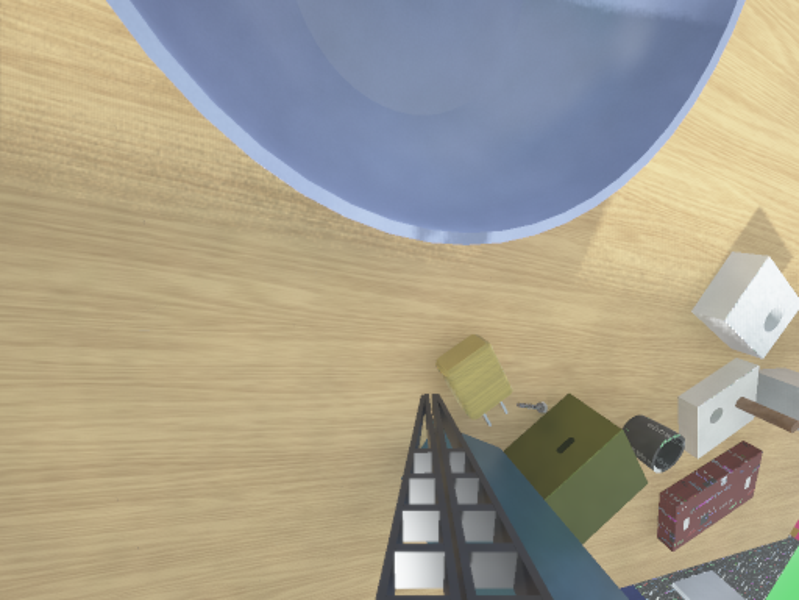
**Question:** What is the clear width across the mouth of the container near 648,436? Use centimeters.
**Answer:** 2.8

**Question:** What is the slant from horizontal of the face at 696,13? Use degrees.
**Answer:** 81

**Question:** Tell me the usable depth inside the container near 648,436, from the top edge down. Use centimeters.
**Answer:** 2.5

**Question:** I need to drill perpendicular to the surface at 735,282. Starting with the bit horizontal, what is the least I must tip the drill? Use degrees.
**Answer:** 0

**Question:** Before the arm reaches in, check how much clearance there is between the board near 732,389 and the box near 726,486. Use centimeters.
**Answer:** 4.7

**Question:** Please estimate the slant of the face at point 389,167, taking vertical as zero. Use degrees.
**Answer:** 53

